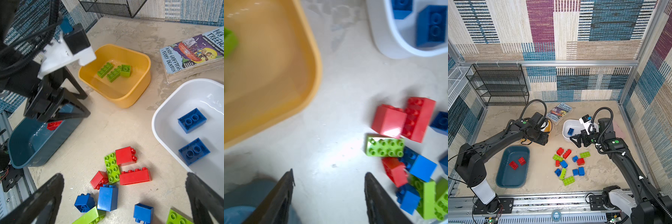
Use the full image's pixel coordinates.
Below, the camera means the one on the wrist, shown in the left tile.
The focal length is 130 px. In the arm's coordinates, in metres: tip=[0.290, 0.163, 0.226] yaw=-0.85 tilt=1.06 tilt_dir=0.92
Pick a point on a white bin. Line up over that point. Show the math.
White bin: at (161, 109)
Going straight down, the gripper lands at: (159, 192)
Offset right in the image ≈ 0.032 m
Offset up in the image ≈ 0.145 m
Image right, in the arm's axes = (cos(yaw), sin(yaw)) = (cos(-0.85), sin(-0.85)) = (0.660, -0.751)
Image up, in the arm's axes = (-sin(yaw), cos(yaw)) = (0.751, 0.660)
Move = offset right × image right + offset up × image up = 0.032 × (0.660, -0.751) + 0.145 × (0.751, 0.660) = (0.130, 0.072) m
New position = tip + move = (0.290, 0.163) + (0.130, 0.072) = (0.420, 0.235) m
Distance to move = √(0.130² + 0.072²) = 0.149 m
Lined up before the move (within 0.02 m)? 0.149 ≥ 0.02, so no
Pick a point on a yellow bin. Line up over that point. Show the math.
Yellow bin: at (148, 63)
Going straight down, the gripper lands at: (159, 192)
Offset right in the image ≈ 0.016 m, ignoring height (the point only appears left of the landing spot because of the viewpoint)
Offset up in the image ≈ 0.297 m
Image right, in the arm's axes = (cos(yaw), sin(yaw)) = (cos(-0.85), sin(-0.85)) = (0.660, -0.751)
Image up, in the arm's axes = (-sin(yaw), cos(yaw)) = (0.751, 0.660)
Move = offset right × image right + offset up × image up = 0.016 × (0.660, -0.751) + 0.297 × (0.751, 0.660) = (0.234, 0.184) m
New position = tip + move = (0.290, 0.163) + (0.234, 0.184) = (0.524, 0.347) m
Distance to move = √(0.234² + 0.184²) = 0.298 m
Lined up before the move (within 0.02 m)? 0.298 ≥ 0.02, so no
